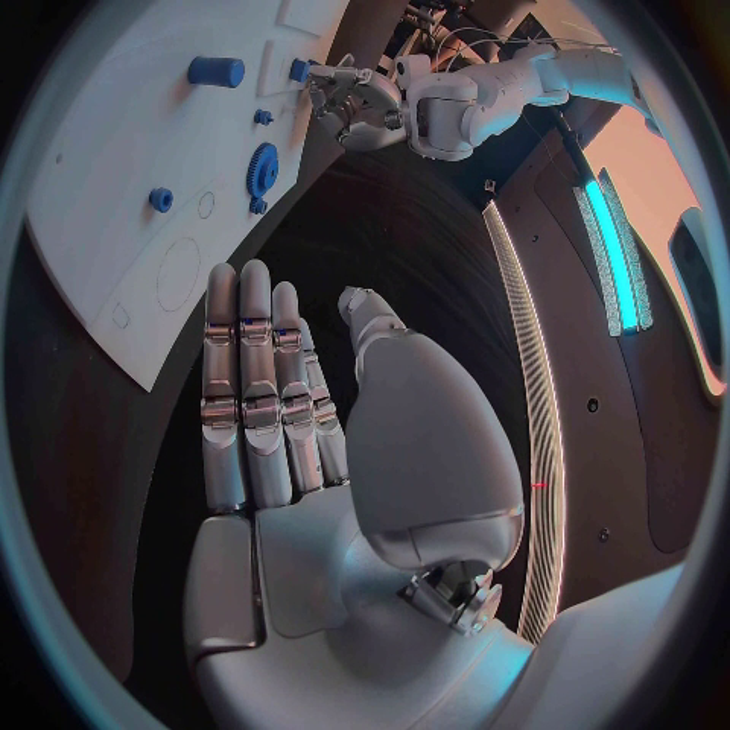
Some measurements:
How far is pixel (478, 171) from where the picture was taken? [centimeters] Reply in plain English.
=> Measured from the camera, pixel (478, 171) is 218.3 cm away.
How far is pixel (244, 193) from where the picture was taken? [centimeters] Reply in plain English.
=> Measured from the camera, pixel (244, 193) is 19.9 cm away.
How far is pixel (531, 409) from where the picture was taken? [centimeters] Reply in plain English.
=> Measured from the camera, pixel (531, 409) is 146.8 cm away.
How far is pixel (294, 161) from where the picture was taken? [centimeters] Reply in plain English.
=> Measured from the camera, pixel (294, 161) is 28.4 cm away.
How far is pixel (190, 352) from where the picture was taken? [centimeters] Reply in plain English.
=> Measured from the camera, pixel (190, 352) is 23.4 cm away.
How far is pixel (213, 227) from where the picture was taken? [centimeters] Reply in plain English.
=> Measured from the camera, pixel (213, 227) is 17.3 cm away.
